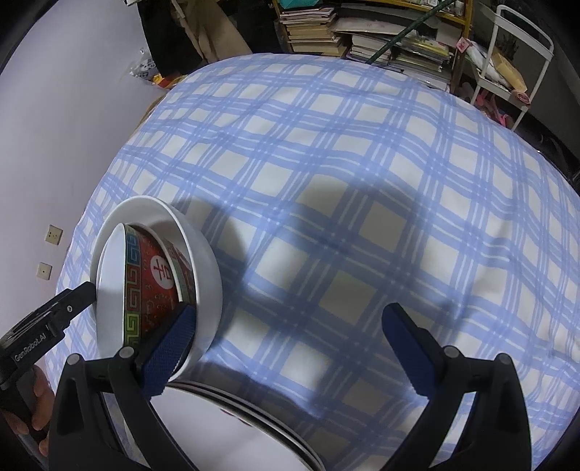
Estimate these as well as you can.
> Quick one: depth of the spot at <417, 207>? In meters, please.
0.15
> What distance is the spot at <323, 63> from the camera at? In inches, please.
9
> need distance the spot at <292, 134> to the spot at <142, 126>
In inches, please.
12
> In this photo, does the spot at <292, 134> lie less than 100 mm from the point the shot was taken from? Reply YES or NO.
NO
